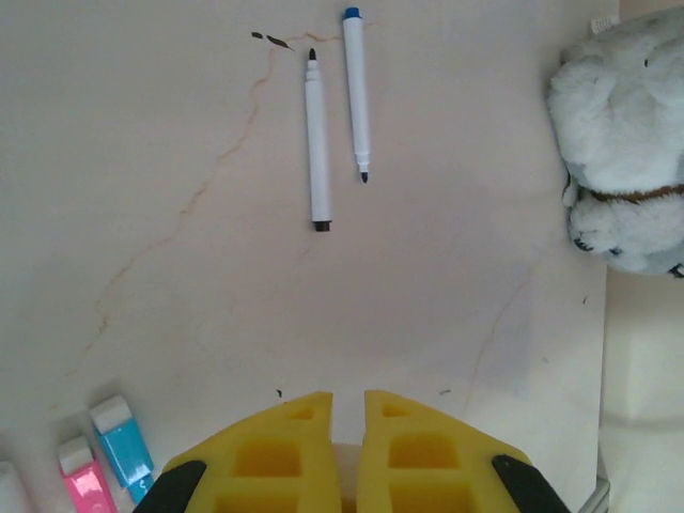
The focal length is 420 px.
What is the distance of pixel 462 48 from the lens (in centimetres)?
28.7

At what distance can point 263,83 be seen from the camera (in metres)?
0.191

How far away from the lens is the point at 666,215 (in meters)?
0.372

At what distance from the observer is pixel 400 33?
246 millimetres

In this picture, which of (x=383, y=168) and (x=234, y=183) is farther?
(x=383, y=168)

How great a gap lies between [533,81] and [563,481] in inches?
17.31

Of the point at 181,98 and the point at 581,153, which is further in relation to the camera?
the point at 581,153

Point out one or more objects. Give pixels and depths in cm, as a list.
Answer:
- black-tipped pen (317, 139): 20.7 cm
- blue-ended pen (357, 96): 22.1 cm
- white plush toy (625, 139): 35.8 cm

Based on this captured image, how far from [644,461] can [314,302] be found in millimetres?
595

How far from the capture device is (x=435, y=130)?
0.902 ft

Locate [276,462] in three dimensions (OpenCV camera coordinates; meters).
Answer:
(-0.011, 0.036, 0.072)

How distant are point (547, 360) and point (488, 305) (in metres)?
0.142

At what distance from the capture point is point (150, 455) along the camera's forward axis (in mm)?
162

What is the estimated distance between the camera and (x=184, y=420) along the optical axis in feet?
0.584

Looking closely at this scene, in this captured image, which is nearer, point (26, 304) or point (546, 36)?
point (26, 304)

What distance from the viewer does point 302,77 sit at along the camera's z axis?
0.205 m

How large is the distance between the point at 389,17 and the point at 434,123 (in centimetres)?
6.9

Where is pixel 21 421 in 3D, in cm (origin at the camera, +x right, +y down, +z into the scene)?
(-10.9, 5.6, 14.1)
